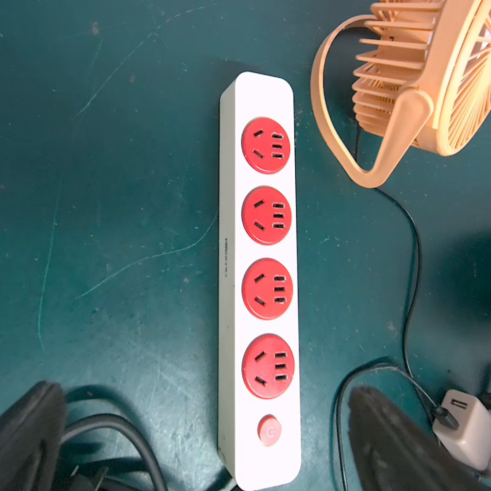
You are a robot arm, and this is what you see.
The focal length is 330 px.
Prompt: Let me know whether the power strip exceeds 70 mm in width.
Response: Nope

